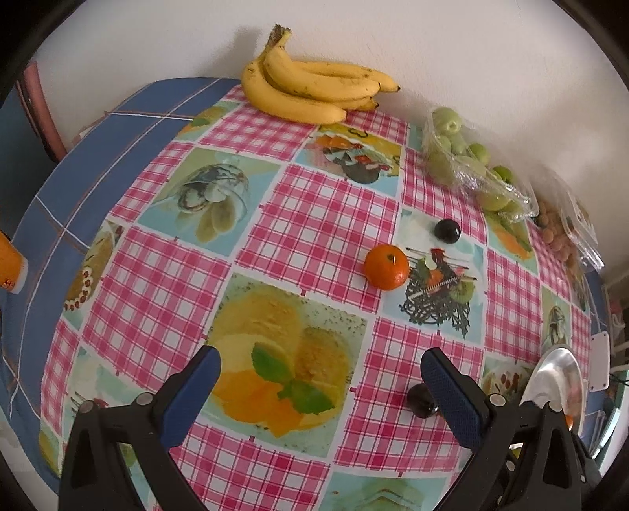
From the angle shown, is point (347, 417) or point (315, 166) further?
point (315, 166)

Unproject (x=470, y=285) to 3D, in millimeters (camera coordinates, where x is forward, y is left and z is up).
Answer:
(217, -159, -9)

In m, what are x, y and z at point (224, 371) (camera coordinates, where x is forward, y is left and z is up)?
(0.157, 0.069, -0.069)

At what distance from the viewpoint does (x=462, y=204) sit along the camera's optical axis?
0.260m

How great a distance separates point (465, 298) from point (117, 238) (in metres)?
0.357

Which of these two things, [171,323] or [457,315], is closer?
[171,323]

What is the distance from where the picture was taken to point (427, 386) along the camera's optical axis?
0.097 m

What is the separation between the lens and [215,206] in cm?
20.6

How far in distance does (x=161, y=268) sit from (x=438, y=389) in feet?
0.704

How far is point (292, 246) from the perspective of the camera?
0.665 feet

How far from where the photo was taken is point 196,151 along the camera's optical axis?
23.0 cm

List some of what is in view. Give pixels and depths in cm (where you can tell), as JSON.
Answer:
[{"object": "checked tablecloth", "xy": [314, 220], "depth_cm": 21.6}, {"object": "steel bowl", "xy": [558, 377]}]

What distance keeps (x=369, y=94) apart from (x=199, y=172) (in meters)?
0.227

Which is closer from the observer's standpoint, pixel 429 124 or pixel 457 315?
pixel 457 315

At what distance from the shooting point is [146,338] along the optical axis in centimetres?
15.4

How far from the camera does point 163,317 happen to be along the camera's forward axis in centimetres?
16.3

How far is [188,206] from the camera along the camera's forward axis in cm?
20.2

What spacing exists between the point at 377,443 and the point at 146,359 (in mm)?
193
